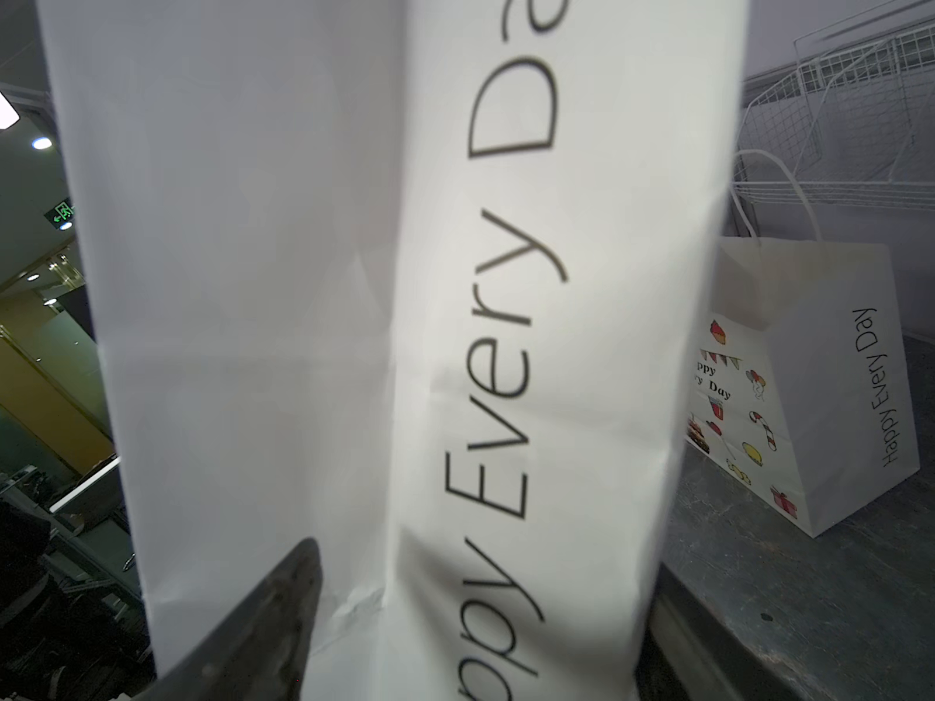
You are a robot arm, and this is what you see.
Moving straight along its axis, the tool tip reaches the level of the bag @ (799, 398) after 259mm.
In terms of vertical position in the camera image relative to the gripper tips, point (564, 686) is further down.
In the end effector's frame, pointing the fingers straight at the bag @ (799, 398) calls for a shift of 322mm to the right and 130mm down.
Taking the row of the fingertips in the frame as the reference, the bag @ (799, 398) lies above it.
